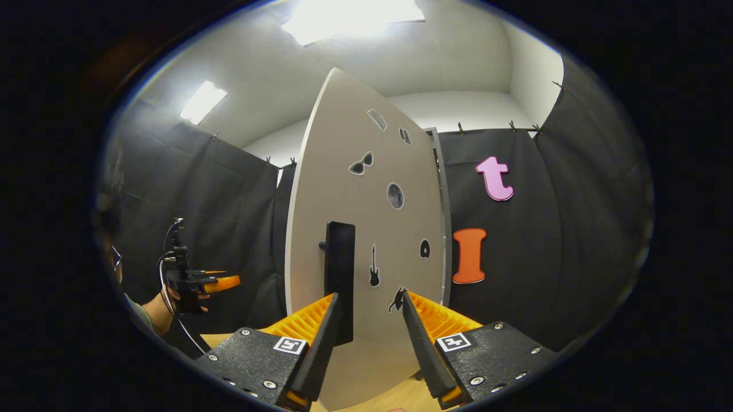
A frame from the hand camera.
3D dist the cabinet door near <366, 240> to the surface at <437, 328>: 14.9 cm
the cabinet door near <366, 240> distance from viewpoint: 22.1 cm
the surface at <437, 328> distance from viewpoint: 8.5 cm
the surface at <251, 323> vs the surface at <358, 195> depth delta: 43.5 cm
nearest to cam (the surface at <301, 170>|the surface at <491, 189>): The surface at <301, 170>
